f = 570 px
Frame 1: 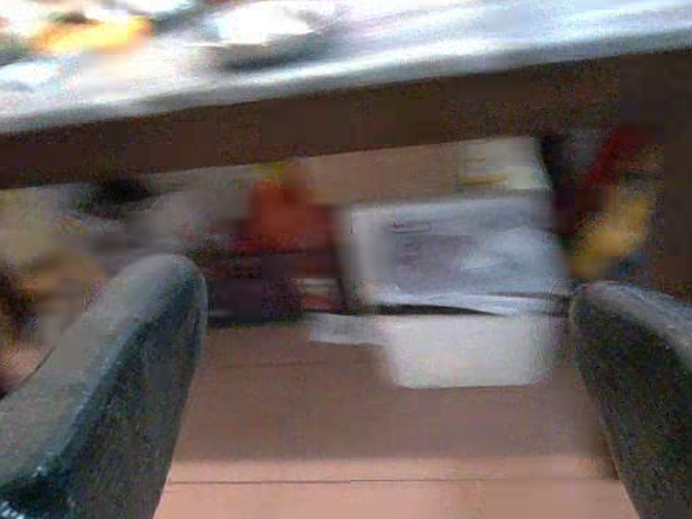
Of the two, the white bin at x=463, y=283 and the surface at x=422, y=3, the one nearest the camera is the surface at x=422, y=3.
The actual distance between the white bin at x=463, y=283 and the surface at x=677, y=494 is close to 87.4cm.
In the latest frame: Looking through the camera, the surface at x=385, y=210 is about 108.7cm away.
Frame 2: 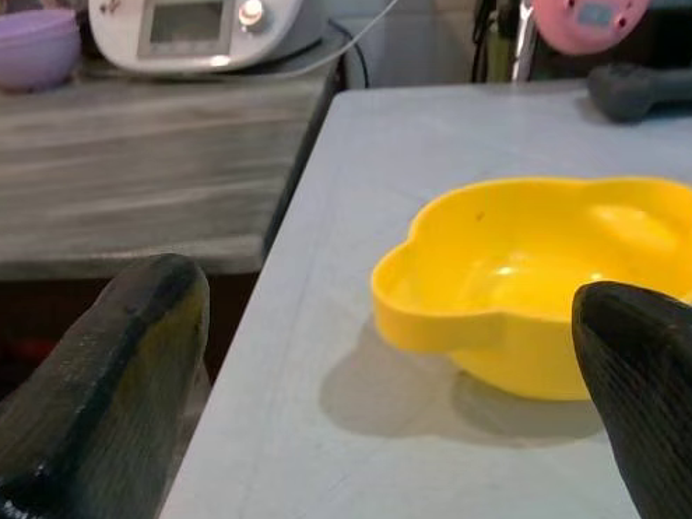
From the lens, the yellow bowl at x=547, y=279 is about 26.4cm away.
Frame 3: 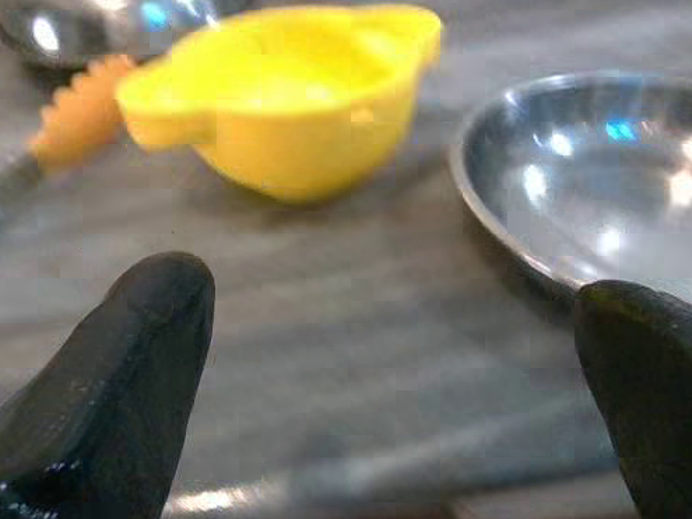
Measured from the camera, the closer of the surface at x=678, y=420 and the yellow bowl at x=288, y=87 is the surface at x=678, y=420.
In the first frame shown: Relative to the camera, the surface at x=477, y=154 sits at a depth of 106.9cm.
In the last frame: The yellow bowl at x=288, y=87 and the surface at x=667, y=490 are 24.4cm apart.
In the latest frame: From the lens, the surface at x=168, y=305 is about 8.0cm away.
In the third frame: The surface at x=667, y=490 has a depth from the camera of 7.4cm.
